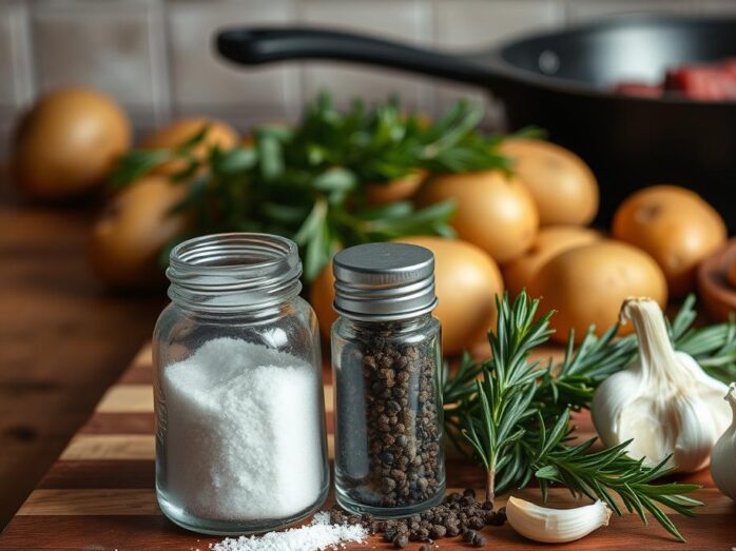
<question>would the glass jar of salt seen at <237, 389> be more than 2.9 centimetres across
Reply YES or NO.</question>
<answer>YES</answer>
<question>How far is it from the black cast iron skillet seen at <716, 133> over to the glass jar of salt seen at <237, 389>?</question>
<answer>31.6 centimetres</answer>
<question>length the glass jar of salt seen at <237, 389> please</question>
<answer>10.7 centimetres</answer>
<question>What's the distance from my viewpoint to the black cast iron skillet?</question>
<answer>88.3 centimetres</answer>
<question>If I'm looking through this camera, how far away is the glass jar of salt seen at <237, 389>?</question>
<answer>65.8 centimetres</answer>
